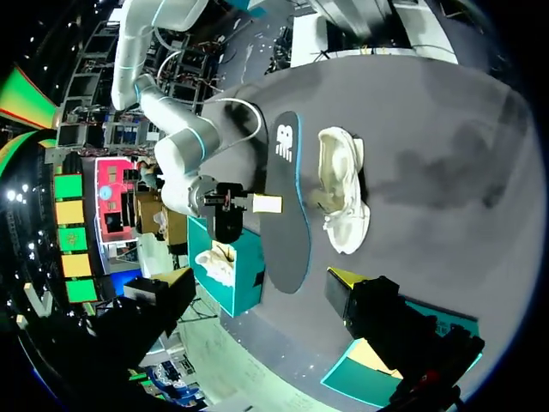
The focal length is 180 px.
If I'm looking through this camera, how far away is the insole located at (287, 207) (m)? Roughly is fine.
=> 0.24
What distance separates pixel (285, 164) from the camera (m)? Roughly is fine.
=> 0.25
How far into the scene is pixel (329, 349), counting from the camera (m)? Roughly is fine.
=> 0.45
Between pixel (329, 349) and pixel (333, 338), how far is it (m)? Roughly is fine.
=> 0.06
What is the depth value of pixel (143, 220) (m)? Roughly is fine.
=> 2.50
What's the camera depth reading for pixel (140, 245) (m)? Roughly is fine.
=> 5.40
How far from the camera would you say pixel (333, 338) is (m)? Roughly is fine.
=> 0.45
